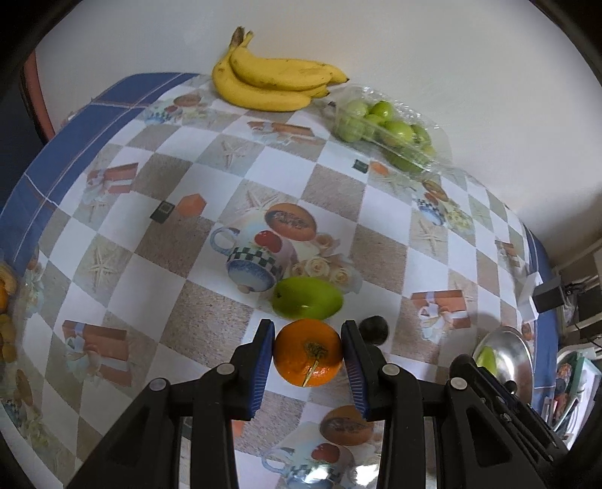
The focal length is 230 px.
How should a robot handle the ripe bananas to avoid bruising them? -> Grip gently, without squeezing
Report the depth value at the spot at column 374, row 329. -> around 18.2 cm
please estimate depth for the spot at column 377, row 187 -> around 26.9 cm
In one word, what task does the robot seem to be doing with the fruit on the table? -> Grasping
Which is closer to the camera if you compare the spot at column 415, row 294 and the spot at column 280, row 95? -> the spot at column 415, row 294
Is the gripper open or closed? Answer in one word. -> Open
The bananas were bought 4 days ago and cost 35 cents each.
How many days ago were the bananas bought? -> The bananas were bought 4 days ago.
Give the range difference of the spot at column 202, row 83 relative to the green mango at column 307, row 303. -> around 13.5 cm
